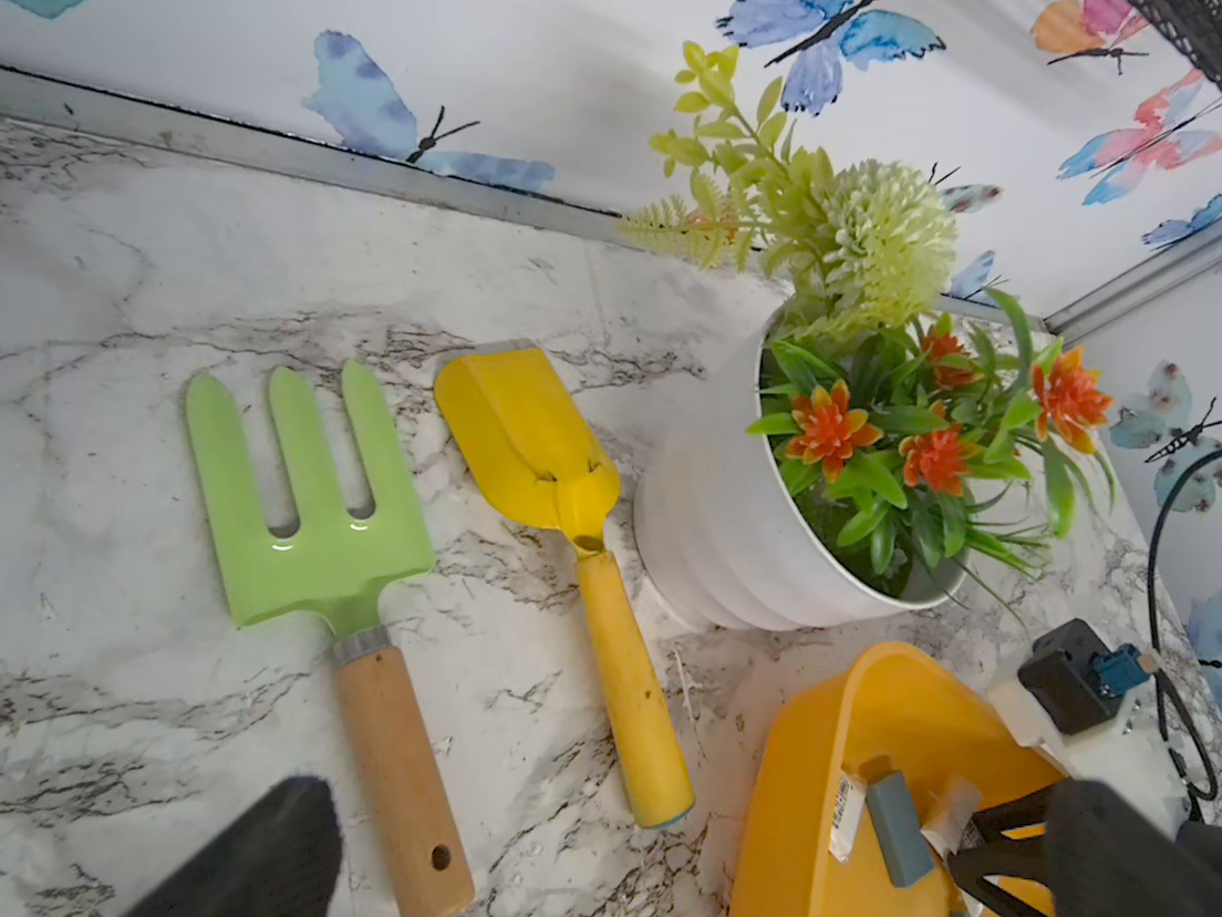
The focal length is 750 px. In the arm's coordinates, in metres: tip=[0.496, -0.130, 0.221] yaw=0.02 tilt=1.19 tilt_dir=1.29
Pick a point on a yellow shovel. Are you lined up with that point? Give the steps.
Yellow shovel: at (547, 476)
Spot straight below the gripper: (293, 894)
Error right in the picture ≈ 0.053 m
Error up in the picture ≈ 0.139 m
Picture right, in the arm's axes = (cos(yaw), sin(yaw)) = (cos(0.02), sin(0.02)) = (1.000, 0.020)
Picture up, in the arm's axes = (-sin(yaw), cos(yaw)) = (-0.020, 1.000)
Move = error right × picture right + error up × picture up = 0.053 × (1.000, 0.020) + 0.139 × (-0.020, 1.000) = (0.050, 0.140) m
Target = tip + move = (0.496, -0.130) + (0.050, 0.140) = (0.546, 0.010) m
Length of the move = √(0.050² + 0.140²) = 0.149 m
Lined up (within 0.02 m)? 0.149 ≥ 0.02, so no
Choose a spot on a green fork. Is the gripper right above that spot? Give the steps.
Green fork: at (325, 569)
Spot straight below the gripper: (293, 894)
Error right in the picture ≈ -0.017 m (measured in the arm's xy plane; from this camera angle, the point appears right of the landing spot)
Error up in the picture ≈ 0.091 m
Picture right, in the arm's axes = (cos(yaw), sin(yaw)) = (cos(0.02), sin(0.02)) = (1.000, 0.020)
Picture up, in the arm's axes = (-sin(yaw), cos(yaw)) = (-0.020, 1.000)
Move = error right × picture right + error up × picture up = -0.017 × (1.000, 0.020) + 0.091 × (-0.020, 1.000) = (-0.019, 0.091) m
Target = tip + move = (0.496, -0.130) + (-0.019, 0.091) = (0.477, -0.039) m
Length of the move = √((-0.019)² + 0.091²) = 0.093 m
Lined up (within 0.02 m)? 0.093 ≥ 0.02, so no
